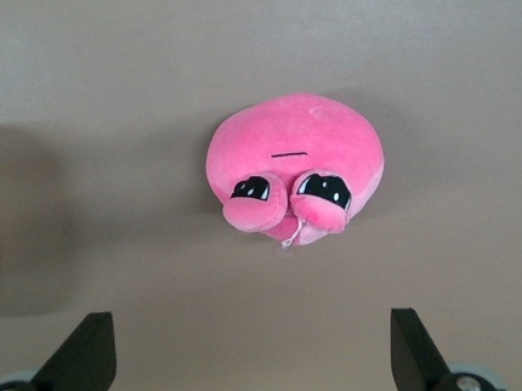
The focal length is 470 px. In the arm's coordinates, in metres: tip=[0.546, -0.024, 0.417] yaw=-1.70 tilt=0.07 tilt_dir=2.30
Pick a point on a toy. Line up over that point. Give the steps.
Toy: at (296, 160)
Where the gripper would land: (284, 159)
Offset right in the picture ≈ 0.012 m
Offset up in the picture ≈ -0.001 m
Picture right, in the arm's axes = (cos(yaw), sin(yaw)) = (cos(-1.70), sin(-1.70)) = (-0.129, -0.992)
Picture up, in the arm's axes = (-sin(yaw), cos(yaw)) = (0.992, -0.129)
Move = offset right × picture right + offset up × picture up = 0.012 × (-0.129, -0.992) + (-0.001) × (0.992, -0.129) = (-0.003, -0.012) m
Goal = tip + move = (0.546, -0.024) + (-0.003, -0.012) = (0.543, -0.036) m
Length of the move = √((-0.003)² + (-0.012)²) = 0.012 m
Lined up already (within 0.02 m)? 0.012 < 0.02, so yes
